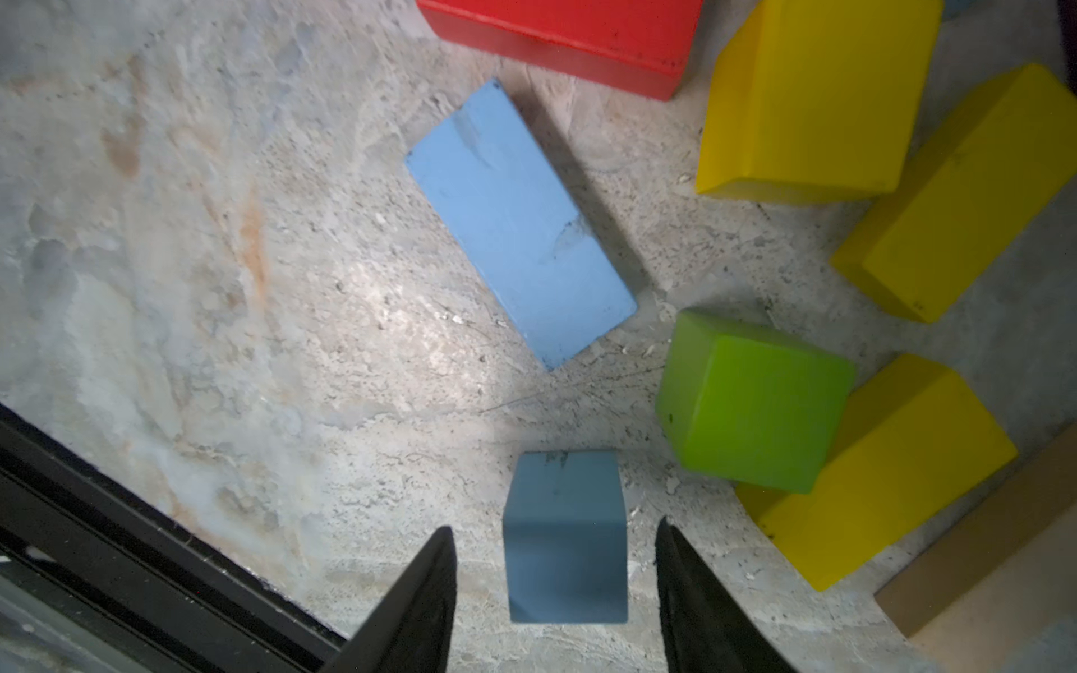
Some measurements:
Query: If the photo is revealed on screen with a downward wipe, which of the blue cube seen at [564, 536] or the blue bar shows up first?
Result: The blue bar
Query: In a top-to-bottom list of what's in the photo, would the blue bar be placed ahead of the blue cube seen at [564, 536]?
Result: Yes
